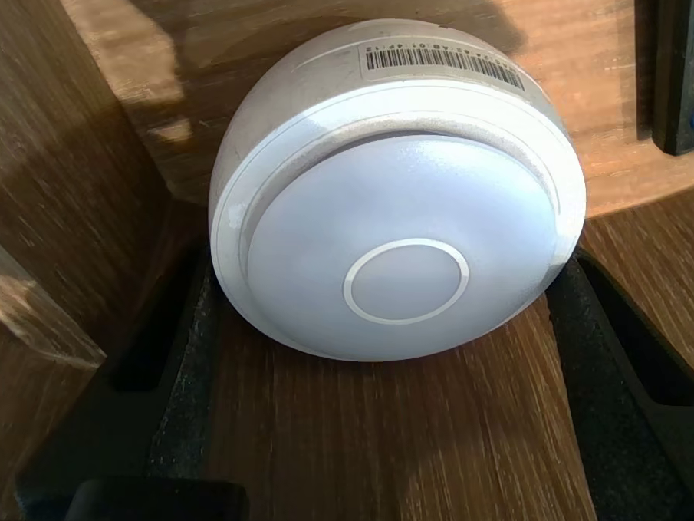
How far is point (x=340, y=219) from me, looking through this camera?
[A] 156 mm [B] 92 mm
[B]
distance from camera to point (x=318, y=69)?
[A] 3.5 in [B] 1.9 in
[A]
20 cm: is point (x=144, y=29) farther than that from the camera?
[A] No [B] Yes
[A]
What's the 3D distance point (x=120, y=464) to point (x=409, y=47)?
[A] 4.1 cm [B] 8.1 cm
[B]
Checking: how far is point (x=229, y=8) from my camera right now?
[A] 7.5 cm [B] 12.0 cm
[B]
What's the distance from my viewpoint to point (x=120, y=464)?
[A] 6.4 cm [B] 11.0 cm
[A]
